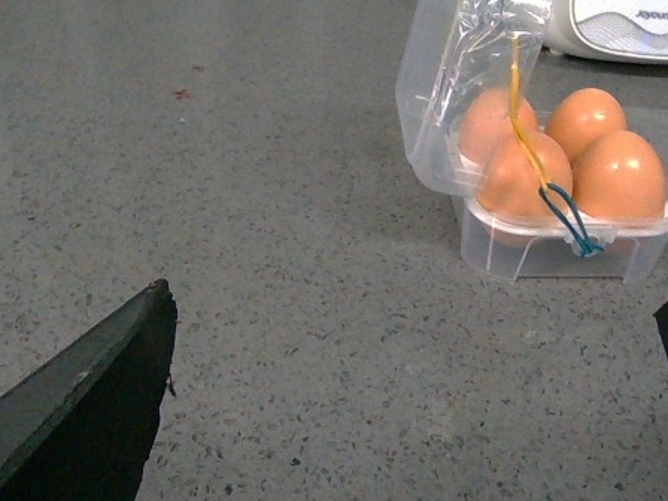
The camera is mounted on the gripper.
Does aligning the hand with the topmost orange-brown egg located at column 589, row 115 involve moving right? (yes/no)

yes

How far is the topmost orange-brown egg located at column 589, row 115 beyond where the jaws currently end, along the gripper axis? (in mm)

190 mm

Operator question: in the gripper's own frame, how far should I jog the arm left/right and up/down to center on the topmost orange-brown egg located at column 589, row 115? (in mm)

right by 102 mm / down by 50 mm

